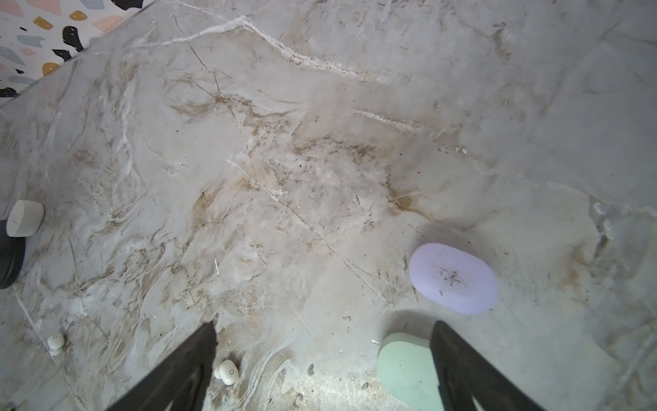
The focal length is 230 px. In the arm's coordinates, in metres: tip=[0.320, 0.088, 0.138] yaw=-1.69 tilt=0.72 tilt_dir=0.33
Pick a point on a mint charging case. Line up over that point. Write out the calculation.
Mint charging case: pixel (404, 370)
Going straight down, the gripper lands at: (369, 285)
Error right in the picture ~ 0.028 m
Error up in the picture ~ -0.051 m
Picture right, in the arm's axes = (cos(yaw), sin(yaw)) = (cos(-1.69), sin(-1.69)) = (-0.119, -0.993)
Picture up, in the arm's axes = (-sin(yaw), cos(yaw)) = (0.993, -0.119)
Move = error right * picture right + error up * picture up = 0.028 * (-0.119, -0.993) + (-0.051) * (0.993, -0.119) = (-0.054, -0.022) m
New position = tip + move = (0.320, 0.088) + (-0.054, -0.022) = (0.266, 0.066) m
Distance to move = sqrt((-0.054)**2 + (-0.022)**2) = 0.058 m
Lined up before moving (within 0.02 m)? 0.058 >= 0.02, so no
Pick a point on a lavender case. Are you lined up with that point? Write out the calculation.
Lavender case: pixel (453, 277)
Going straight down, the gripper lands at: (369, 285)
Error right in the picture ~ 0.065 m
Error up in the picture ~ 0.013 m
Picture right, in the arm's axes = (cos(yaw), sin(yaw)) = (cos(-1.69), sin(-1.69)) = (-0.119, -0.993)
Picture up, in the arm's axes = (-sin(yaw), cos(yaw)) = (0.993, -0.119)
Move = error right * picture right + error up * picture up = 0.065 * (-0.119, -0.993) + 0.013 * (0.993, -0.119) = (0.005, -0.066) m
New position = tip + move = (0.320, 0.088) + (0.005, -0.066) = (0.325, 0.022) m
Distance to move = sqrt(0.005**2 + (-0.066)**2) = 0.066 m
Lined up (within 0.02 m)? 0.066 >= 0.02, so no
